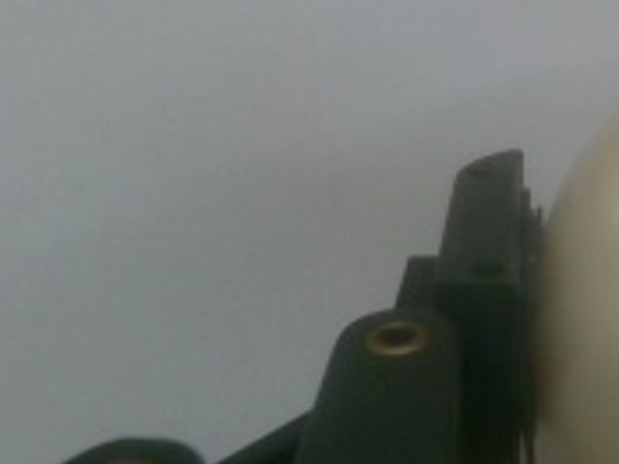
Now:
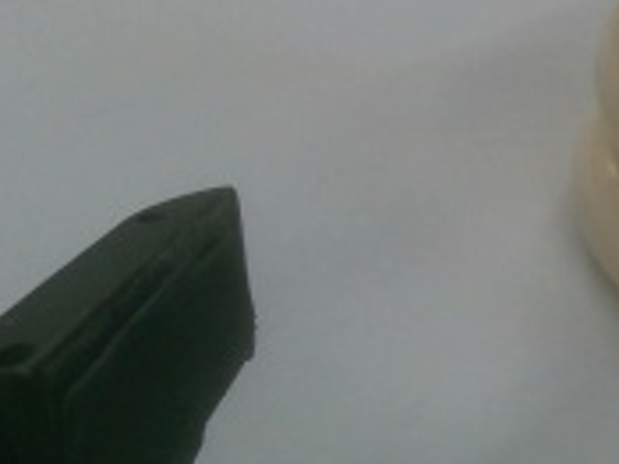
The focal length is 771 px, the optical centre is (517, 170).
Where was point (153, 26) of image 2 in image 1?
[229, 108]
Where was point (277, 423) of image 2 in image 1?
out of view
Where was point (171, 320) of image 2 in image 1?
on the gripper
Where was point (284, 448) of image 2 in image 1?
out of view
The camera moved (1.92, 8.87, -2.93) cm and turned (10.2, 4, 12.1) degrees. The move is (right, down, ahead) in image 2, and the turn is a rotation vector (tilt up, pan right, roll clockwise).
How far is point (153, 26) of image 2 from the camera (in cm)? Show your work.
In image 1: (229, 108)
Lens distortion: small
Without the rotation = (229, 108) rotated by (-10.2, -4, -12.1) degrees = (171, 315)
Parallax in y = 315 - 26 = 289 px
Pixels from centre = 315 - 170 = 145 px
Depth = (focal length * move down - pixels from centre * move ahead) / parallax = (771 * 8.87 - 145 * (-2.93)) / 289 = (6838.77 - (-424.85)) / 289 = 7263.62 / 289 = 25.1 cm
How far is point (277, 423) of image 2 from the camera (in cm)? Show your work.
In image 1: out of view, so can't triangulate
Depth: about 16.1 cm
